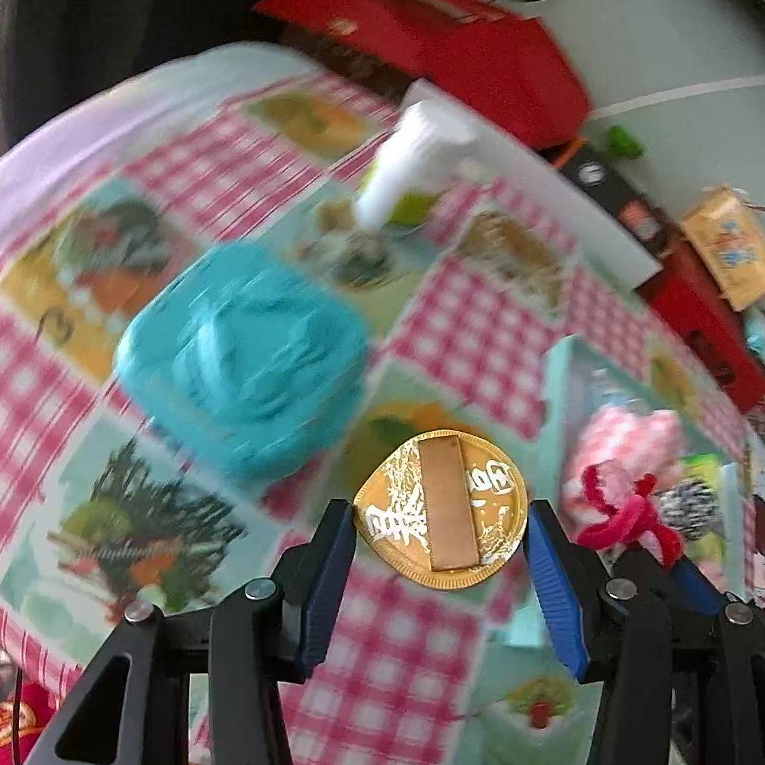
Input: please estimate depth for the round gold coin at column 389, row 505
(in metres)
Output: 0.120 metres
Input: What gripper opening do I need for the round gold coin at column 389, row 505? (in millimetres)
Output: 47 millimetres
